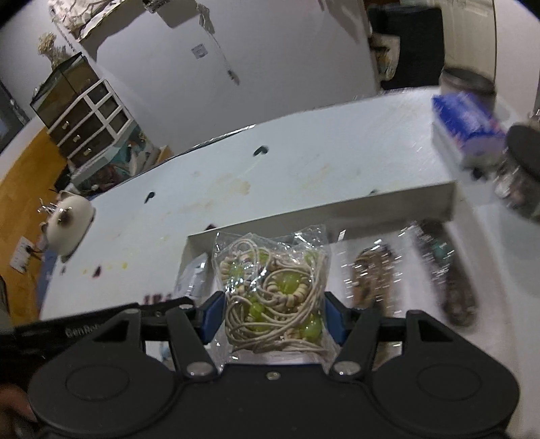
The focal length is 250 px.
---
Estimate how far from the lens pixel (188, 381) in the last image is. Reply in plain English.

The estimated depth of pixel (188, 381) in the last image from the camera is 51 millimetres.

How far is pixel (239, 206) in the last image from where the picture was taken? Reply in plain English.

From where the picture was taken, pixel (239, 206) in the last image is about 375 millimetres away.

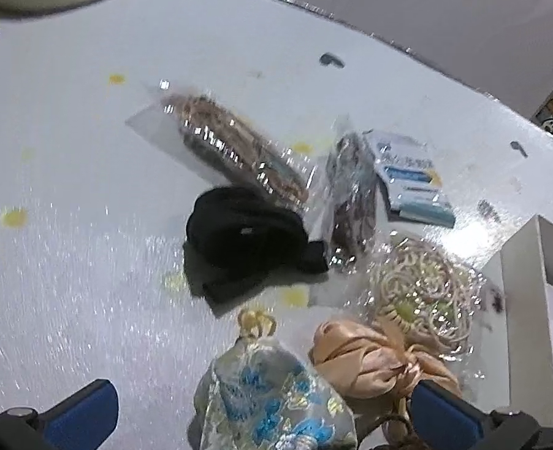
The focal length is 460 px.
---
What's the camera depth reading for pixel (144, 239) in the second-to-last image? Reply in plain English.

From the lens, pixel (144, 239) in the second-to-last image is about 421 millimetres away.

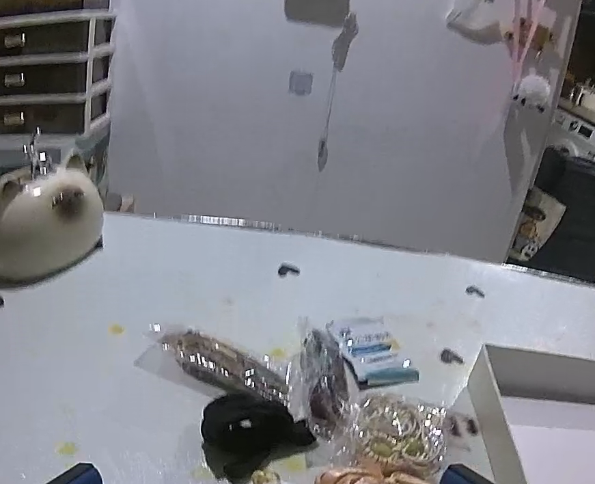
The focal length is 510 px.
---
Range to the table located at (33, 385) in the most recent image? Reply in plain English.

The range from the camera to the table located at (33, 385) in the most recent image is 401 millimetres.

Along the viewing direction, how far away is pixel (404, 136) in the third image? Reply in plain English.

Looking through the camera, pixel (404, 136) in the third image is about 1313 millimetres away.

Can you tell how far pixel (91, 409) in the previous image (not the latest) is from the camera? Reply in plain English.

Pixel (91, 409) in the previous image (not the latest) sits 115 millimetres from the camera.

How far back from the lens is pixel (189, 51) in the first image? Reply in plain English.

The estimated depth of pixel (189, 51) in the first image from the camera is 809 millimetres.

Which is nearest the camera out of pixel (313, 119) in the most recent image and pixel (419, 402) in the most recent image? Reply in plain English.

For pixel (313, 119) in the most recent image versus pixel (419, 402) in the most recent image, closer to the camera is pixel (419, 402) in the most recent image.

